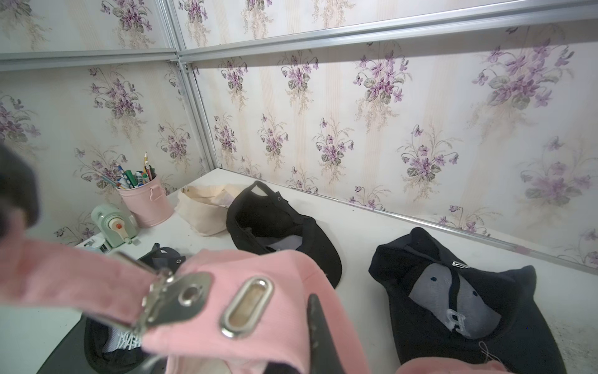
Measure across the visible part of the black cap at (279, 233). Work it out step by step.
Physical span ≈ 24.5 cm
Opposite edges: (231, 204), (341, 271)
Span in pixels = √((341 − 231)² + (271 − 204)²) = 129 px
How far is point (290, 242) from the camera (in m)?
0.464
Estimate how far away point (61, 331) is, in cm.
35.9
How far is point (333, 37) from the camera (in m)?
0.439
